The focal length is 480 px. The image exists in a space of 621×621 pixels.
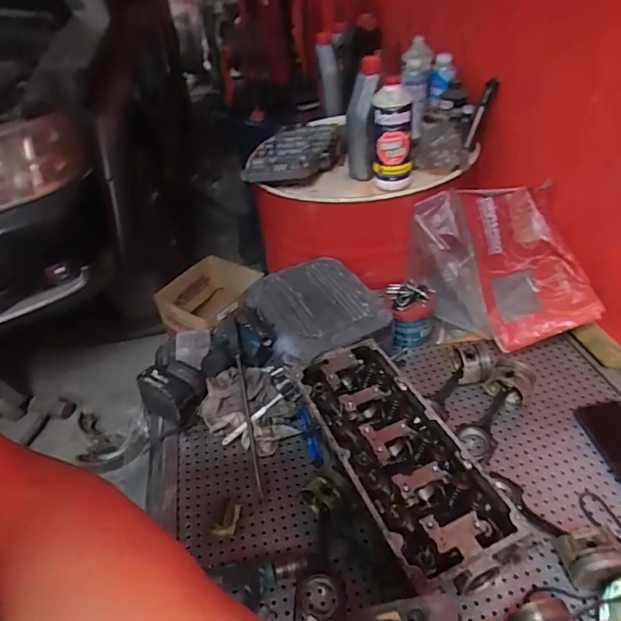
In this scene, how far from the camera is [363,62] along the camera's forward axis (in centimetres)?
99.5

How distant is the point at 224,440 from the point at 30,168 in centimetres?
93.7

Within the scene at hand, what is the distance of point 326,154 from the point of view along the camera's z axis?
1047 mm

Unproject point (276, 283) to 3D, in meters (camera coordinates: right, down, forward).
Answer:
(-0.072, -0.056, 1.014)

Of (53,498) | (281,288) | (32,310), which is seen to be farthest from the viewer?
(32,310)

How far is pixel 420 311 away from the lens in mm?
920

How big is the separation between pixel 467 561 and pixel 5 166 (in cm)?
140.2

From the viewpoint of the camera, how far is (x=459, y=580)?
0.547 m

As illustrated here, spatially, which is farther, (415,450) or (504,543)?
(415,450)

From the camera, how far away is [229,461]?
2.652ft

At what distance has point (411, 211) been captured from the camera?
991 millimetres

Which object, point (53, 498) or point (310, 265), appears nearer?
point (53, 498)

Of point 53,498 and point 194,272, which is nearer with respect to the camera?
point 53,498

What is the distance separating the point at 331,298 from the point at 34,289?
974 mm

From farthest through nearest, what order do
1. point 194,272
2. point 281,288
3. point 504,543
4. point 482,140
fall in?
point 194,272 > point 482,140 > point 281,288 > point 504,543

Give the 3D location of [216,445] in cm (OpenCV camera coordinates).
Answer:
(-16.2, 23.3, 82.9)

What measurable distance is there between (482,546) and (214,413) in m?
0.468

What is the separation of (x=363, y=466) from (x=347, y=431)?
5.8 cm

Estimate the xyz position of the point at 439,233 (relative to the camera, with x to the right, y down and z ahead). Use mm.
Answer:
(266, -158, 992)

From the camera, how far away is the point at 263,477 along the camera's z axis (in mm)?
776

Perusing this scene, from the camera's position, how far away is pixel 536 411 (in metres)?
0.809

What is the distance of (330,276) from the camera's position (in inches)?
39.05

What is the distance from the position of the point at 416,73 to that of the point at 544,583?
3.451ft
